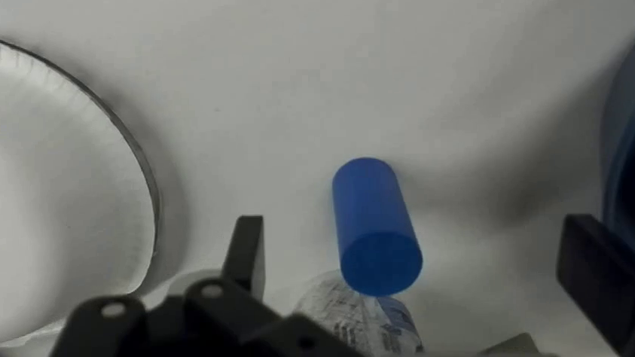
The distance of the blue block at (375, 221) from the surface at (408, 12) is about 0.082 m.
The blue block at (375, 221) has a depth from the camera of 0.196 m.
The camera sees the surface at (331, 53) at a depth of 0.220 m.
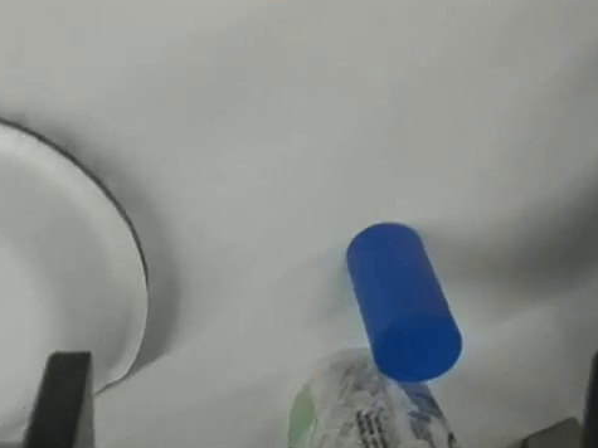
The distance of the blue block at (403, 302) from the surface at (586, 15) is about 0.111 m.
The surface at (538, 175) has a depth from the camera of 0.353 m.
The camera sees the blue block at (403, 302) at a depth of 0.313 m.
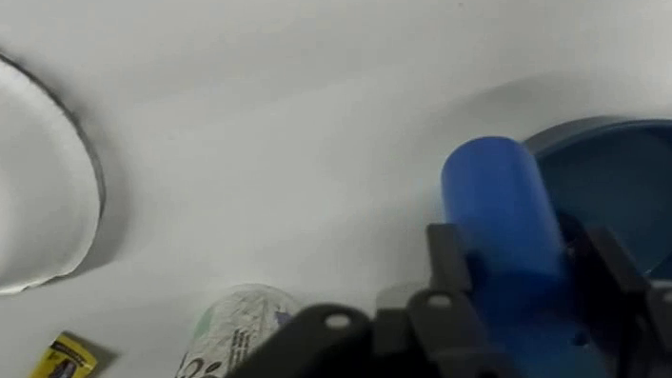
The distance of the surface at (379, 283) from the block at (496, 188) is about 0.233 m.
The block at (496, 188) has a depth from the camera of 0.181 m.
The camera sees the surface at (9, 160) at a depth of 0.326 m.
